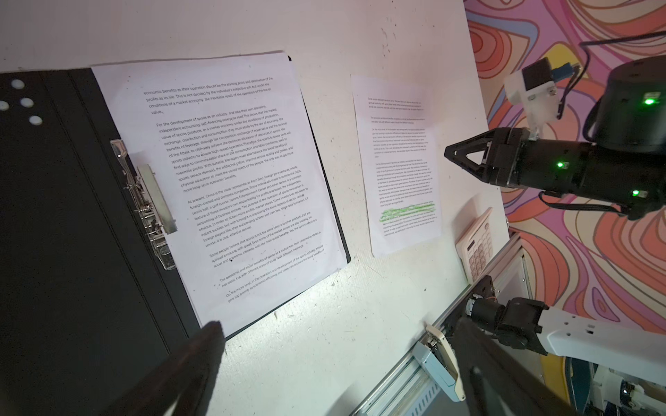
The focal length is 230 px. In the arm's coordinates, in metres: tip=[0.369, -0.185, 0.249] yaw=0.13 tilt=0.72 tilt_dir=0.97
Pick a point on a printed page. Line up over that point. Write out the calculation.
Printed page: at (211, 119)
Where the gripper would land: (238, 256)
Error right in the picture: about -0.034 m
Error up in the picture: about 0.157 m
Picture right, in the arm's axes = (cos(yaw), sin(yaw)) = (cos(0.13), sin(0.13)) = (0.992, 0.130)
Picture up, in the arm's axes = (-sin(yaw), cos(yaw)) = (-0.130, 0.992)
Move = error right * picture right + error up * picture up = -0.034 * (0.992, 0.130) + 0.157 * (-0.130, 0.992) = (-0.054, 0.151) m
New position = tip + move = (0.369, -0.185) + (-0.054, 0.151) = (0.315, -0.034) m
Length of the move = sqrt((-0.054)^2 + 0.151^2) = 0.160 m
Lined up before moving (within 0.02 m)? 0.160 >= 0.02, so no
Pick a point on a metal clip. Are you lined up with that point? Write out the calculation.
Metal clip: at (158, 221)
Where the gripper would land: (238, 256)
Error right in the picture: about -0.082 m
Error up in the picture: about 0.042 m
Picture right, in the arm's axes = (cos(yaw), sin(yaw)) = (cos(0.13), sin(0.13)) = (0.992, 0.130)
Picture up, in the arm's axes = (-sin(yaw), cos(yaw)) = (-0.130, 0.992)
Move = error right * picture right + error up * picture up = -0.082 * (0.992, 0.130) + 0.042 * (-0.130, 0.992) = (-0.087, 0.031) m
New position = tip + move = (0.369, -0.185) + (-0.087, 0.031) = (0.282, -0.154) m
Length of the move = sqrt((-0.087)^2 + 0.031^2) = 0.092 m
Lined up (within 0.02 m)? 0.092 >= 0.02, so no
